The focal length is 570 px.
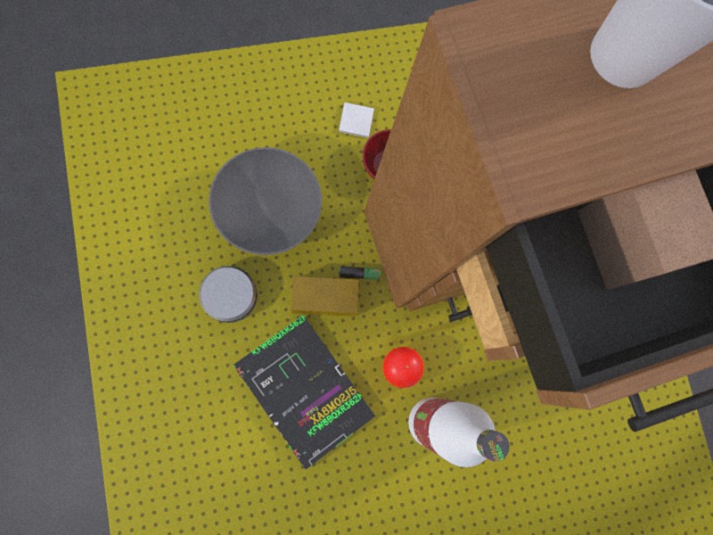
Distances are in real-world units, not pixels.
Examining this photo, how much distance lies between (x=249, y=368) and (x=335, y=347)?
0.135 m

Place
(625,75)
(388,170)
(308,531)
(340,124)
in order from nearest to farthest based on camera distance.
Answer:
1. (625,75)
2. (388,170)
3. (308,531)
4. (340,124)

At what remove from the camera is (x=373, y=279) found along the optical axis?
90.7 centimetres

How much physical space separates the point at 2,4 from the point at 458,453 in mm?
1895

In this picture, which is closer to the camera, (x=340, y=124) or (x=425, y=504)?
(x=425, y=504)

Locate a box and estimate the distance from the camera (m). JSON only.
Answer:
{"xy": [650, 229], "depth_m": 0.425}

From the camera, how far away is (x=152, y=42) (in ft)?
5.728

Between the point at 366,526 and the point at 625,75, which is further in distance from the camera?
the point at 366,526

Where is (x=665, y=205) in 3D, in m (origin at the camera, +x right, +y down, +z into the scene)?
(0.233, -0.047, 0.429)

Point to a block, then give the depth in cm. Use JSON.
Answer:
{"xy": [324, 296], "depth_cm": 86.0}

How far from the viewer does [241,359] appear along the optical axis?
86.0 centimetres

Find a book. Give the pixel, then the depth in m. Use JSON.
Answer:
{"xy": [304, 391], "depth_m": 0.859}

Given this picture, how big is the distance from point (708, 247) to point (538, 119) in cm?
16.0

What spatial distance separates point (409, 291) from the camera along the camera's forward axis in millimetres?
775

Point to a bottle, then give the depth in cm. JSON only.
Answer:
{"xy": [457, 432], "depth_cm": 66.0}

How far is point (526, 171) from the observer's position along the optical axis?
0.411m

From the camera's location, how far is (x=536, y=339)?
454 millimetres

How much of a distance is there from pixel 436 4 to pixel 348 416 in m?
1.495

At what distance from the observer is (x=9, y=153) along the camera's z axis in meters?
1.645

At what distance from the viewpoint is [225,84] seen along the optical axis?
3.138 feet

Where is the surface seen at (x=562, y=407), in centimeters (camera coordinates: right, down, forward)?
(32.7, 22.3, 90.2)
